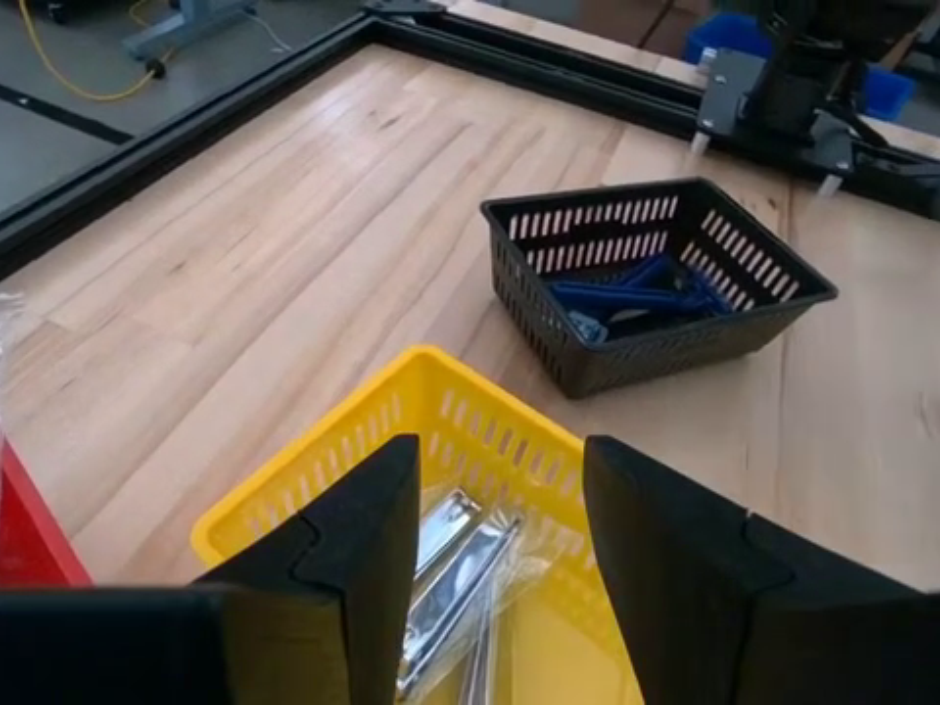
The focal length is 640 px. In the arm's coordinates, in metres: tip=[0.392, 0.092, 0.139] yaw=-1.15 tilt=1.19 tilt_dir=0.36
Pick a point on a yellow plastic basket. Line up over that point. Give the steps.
Yellow plastic basket: at (496, 451)
Spot straight below the gripper: below the picture
Gap right in the picture ≈ 0.023 m
Gap up in the picture ≈ 0.087 m
Picture right, in the arm's axes = (cos(yaw), sin(yaw)) = (cos(-1.15), sin(-1.15)) = (0.408, -0.913)
Picture up, in the arm's axes = (-sin(yaw), cos(yaw)) = (0.913, 0.408)
Move = gap right × picture right + gap up × picture up = 0.023 × (0.408, -0.913) + 0.087 × (0.913, 0.408) = (0.089, 0.014) m
Goal = tip + move = (0.392, 0.092) + (0.089, 0.014) = (0.481, 0.106) m
Length of the move = √(0.089² + 0.014²) = 0.090 m
Lined up before the move (within 0.02 m)? 0.090 ≥ 0.02, so no
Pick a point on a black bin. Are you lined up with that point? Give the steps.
Black bin: at (574, 235)
Spot straight below the gripper: below the picture
Gap right in the picture ≈ 0.077 m
Gap up in the picture ≈ 0.247 m
Picture right, in the arm's axes = (cos(yaw), sin(yaw)) = (cos(-1.15), sin(-1.15)) = (0.408, -0.913)
Picture up, in the arm's axes = (-sin(yaw), cos(yaw)) = (0.913, 0.408)
Move = gap right × picture right + gap up × picture up = 0.077 × (0.408, -0.913) + 0.247 × (0.913, 0.408) = (0.257, 0.030) m
Goal = tip + move = (0.392, 0.092) + (0.257, 0.030) = (0.649, 0.122) m
Length of the move = √(0.257² + 0.030²) = 0.259 m
Lined up (within 0.02 m)? 0.259 ≥ 0.02, so no
